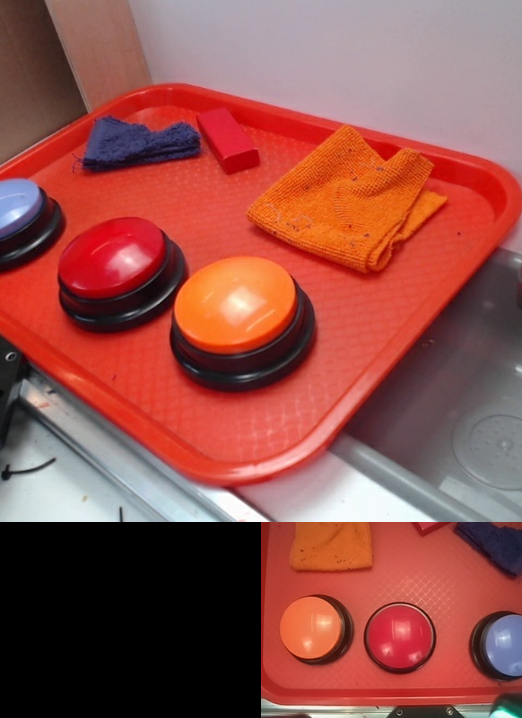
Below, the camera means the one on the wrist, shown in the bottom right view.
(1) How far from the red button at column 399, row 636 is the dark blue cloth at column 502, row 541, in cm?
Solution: 18.2 centimetres
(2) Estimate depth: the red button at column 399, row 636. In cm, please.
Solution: 25.6 centimetres
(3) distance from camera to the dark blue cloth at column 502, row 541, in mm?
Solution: 287 millimetres
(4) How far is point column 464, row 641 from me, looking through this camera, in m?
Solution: 0.281 metres
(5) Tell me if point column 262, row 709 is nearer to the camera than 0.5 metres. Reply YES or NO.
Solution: YES
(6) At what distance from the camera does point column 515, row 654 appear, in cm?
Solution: 24.1 centimetres
